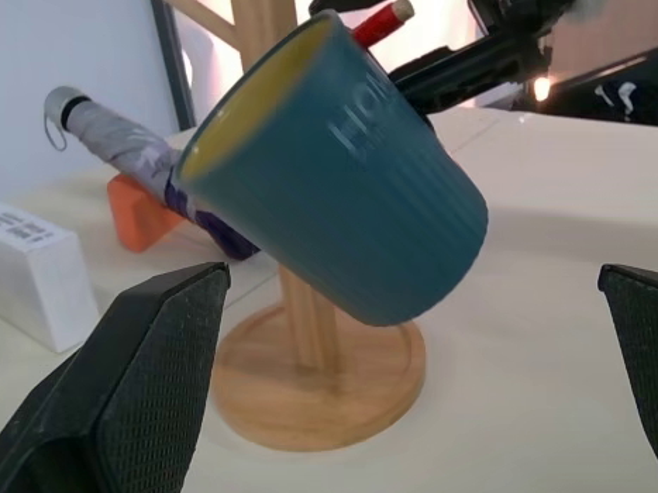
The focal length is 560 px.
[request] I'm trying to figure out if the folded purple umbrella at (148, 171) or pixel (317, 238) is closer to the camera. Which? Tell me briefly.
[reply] Pixel (317, 238) is closer to the camera.
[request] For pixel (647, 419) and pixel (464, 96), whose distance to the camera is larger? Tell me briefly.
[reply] The farther one is pixel (464, 96).
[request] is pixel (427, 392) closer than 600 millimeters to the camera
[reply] Yes
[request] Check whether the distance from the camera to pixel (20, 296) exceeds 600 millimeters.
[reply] No
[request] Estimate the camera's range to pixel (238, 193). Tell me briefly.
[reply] Roughly 181 millimeters.
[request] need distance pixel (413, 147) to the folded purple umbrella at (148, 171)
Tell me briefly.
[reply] Estimated: 342 millimeters.
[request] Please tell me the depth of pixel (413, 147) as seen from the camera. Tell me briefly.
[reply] The depth is 192 millimeters.
